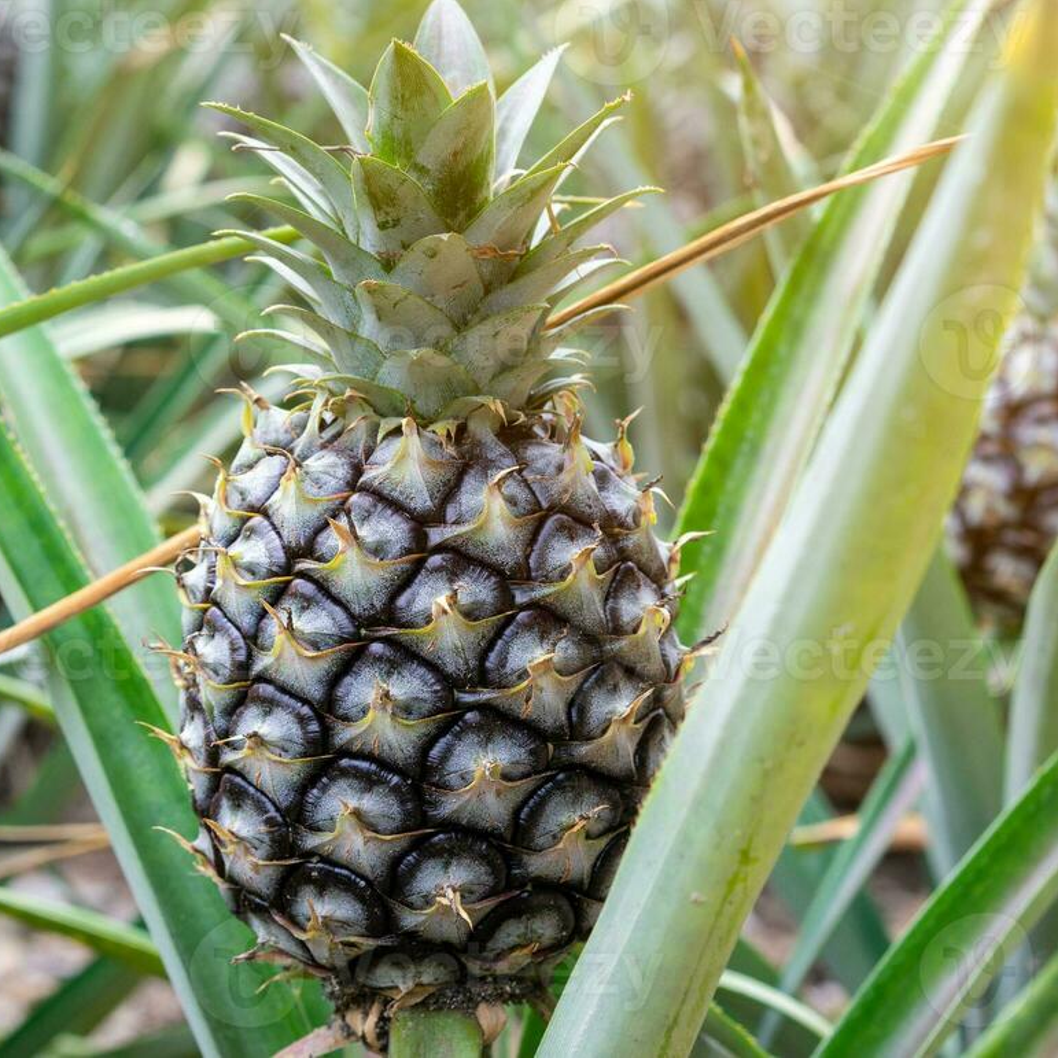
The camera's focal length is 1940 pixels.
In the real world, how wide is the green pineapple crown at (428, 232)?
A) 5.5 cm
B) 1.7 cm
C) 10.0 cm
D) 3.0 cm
C) 10.0 cm
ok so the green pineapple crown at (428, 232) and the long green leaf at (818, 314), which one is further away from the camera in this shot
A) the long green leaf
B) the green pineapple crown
A) the long green leaf
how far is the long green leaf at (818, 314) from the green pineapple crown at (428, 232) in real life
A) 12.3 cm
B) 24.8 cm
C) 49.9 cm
A) 12.3 cm
